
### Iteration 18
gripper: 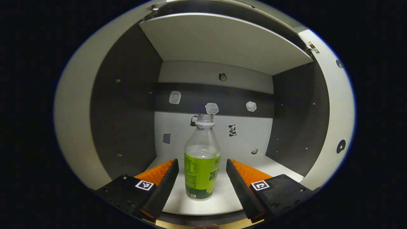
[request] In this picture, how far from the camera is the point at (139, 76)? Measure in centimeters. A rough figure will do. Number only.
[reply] 19
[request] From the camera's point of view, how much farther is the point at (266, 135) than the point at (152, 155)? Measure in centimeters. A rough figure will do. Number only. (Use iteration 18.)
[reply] 8

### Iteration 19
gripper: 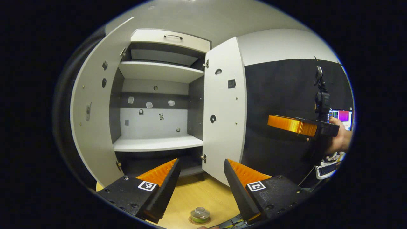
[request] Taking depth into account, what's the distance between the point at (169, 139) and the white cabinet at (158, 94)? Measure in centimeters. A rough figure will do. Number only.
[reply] 35
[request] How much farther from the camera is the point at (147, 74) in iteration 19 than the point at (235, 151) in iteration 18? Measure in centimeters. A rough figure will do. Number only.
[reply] 15

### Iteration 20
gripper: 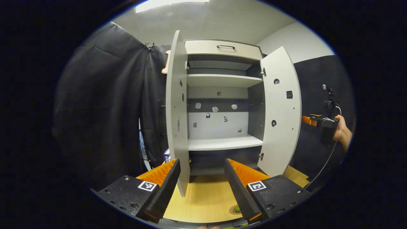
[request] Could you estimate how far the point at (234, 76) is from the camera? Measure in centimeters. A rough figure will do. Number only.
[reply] 52
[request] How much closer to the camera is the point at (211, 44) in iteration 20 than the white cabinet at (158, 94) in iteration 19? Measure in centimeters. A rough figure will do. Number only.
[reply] 17
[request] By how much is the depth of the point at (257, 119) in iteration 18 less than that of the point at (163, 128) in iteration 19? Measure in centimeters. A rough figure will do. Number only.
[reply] 31
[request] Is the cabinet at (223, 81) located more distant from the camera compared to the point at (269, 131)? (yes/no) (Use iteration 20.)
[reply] Yes.
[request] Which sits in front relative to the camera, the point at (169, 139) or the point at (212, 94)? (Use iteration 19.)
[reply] point at (212, 94)
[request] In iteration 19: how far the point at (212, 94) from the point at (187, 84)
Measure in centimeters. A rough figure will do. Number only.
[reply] 38
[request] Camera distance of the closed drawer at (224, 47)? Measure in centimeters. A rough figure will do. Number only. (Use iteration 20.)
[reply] 48
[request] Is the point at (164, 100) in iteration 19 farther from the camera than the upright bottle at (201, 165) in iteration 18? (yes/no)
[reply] Yes.
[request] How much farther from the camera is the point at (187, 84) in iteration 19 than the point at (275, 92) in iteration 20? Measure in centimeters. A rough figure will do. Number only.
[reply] 35
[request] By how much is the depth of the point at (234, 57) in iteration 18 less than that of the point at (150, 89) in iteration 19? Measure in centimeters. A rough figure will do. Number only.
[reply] 33
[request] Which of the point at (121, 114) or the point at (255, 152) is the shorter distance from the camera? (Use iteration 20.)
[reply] point at (121, 114)
